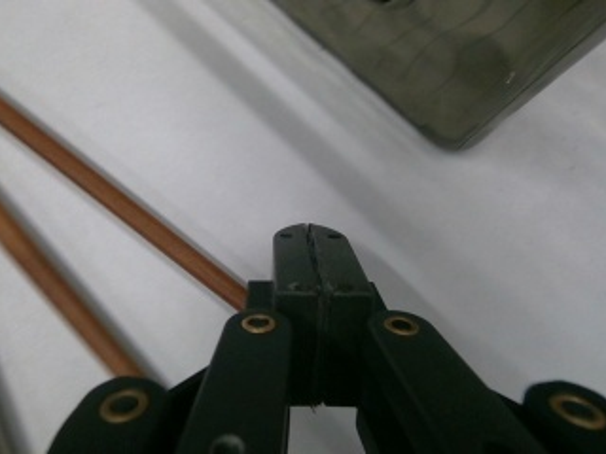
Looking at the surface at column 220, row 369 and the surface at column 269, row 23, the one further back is the surface at column 269, row 23.
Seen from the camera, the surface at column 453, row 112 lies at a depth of 11.1 centimetres.
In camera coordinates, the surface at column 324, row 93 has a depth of 12.4 centimetres.
